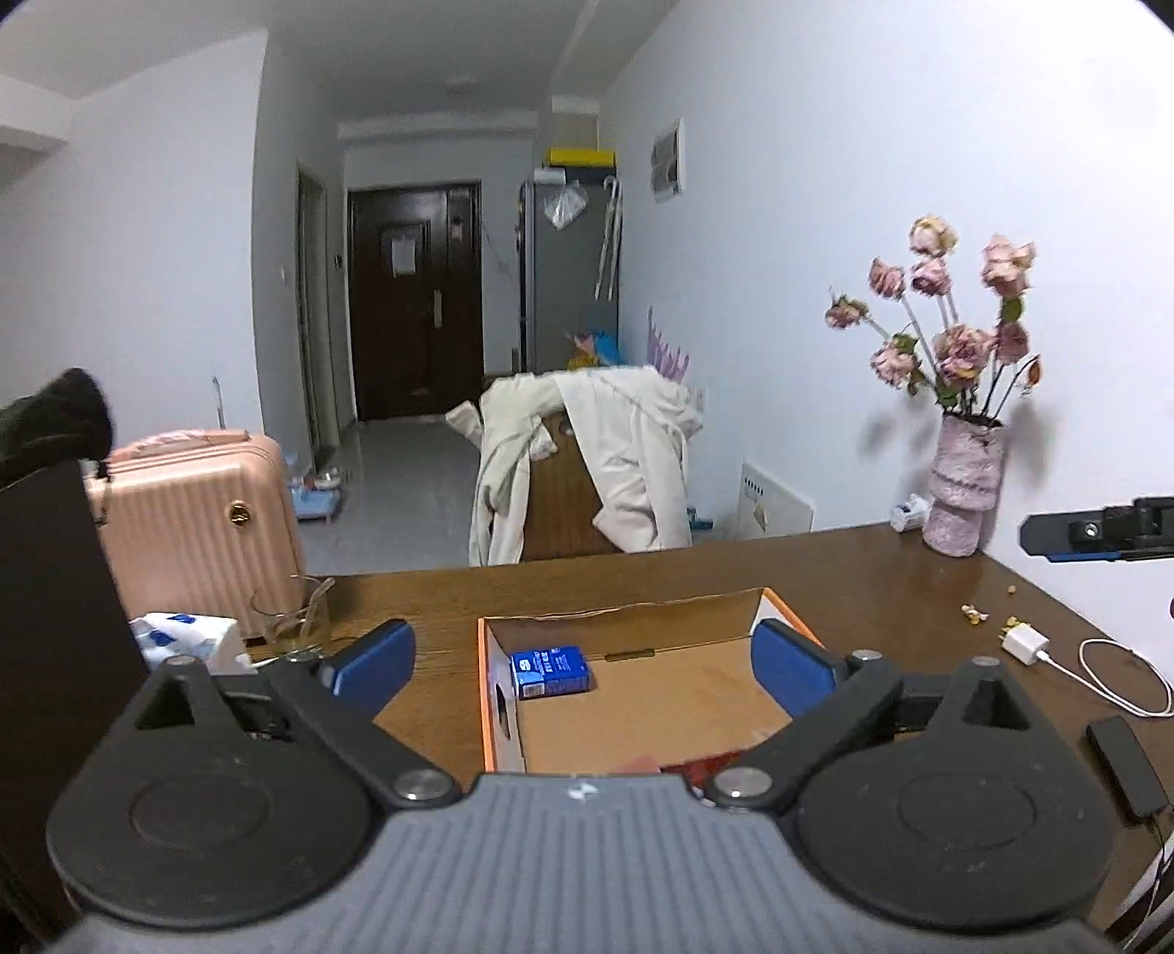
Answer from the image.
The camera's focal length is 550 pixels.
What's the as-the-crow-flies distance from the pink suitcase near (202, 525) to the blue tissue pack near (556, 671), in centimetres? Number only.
42.4
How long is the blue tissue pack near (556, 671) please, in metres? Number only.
0.078
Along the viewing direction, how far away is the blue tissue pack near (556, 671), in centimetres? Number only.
53.8
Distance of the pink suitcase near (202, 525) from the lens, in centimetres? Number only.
50.2
